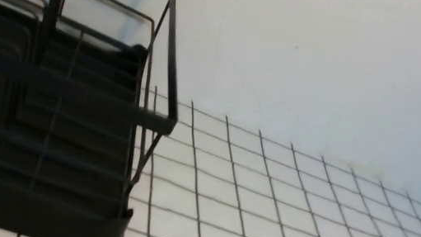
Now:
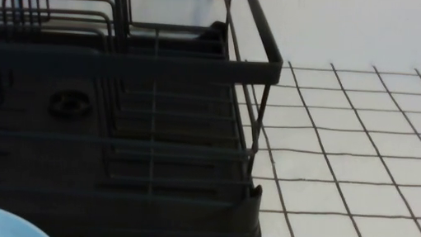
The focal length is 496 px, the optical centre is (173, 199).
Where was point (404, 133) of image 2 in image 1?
[265, 195]
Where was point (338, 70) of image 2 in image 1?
[230, 124]
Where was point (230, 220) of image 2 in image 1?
[97, 230]
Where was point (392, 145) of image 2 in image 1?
[252, 203]
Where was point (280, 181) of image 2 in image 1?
[152, 206]
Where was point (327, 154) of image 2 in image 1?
[198, 195]
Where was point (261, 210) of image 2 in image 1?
[128, 228]
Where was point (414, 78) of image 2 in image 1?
[288, 151]
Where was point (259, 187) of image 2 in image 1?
[131, 209]
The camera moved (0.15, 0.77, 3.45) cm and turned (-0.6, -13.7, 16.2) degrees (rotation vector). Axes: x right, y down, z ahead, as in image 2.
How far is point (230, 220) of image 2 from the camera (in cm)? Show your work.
Same point in image 1: (97, 230)
Lens distortion: small
With the camera's turn undone = (97, 230) rotated by (0.6, 13.7, -16.2) degrees = (226, 228)
Disparity in y = 228 - 220 = 8 px, too small to triangulate
Estimated depth ≈ 35.5 cm
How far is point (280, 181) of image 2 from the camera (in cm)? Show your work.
Same point in image 1: (152, 206)
Lens distortion: small
With the camera's turn undone = (152, 206) rotated by (0.6, 13.7, -16.2) degrees = (272, 190)
Disparity in y = 190 - 181 = 9 px, too small to triangulate
Estimated depth ≈ 43.0 cm
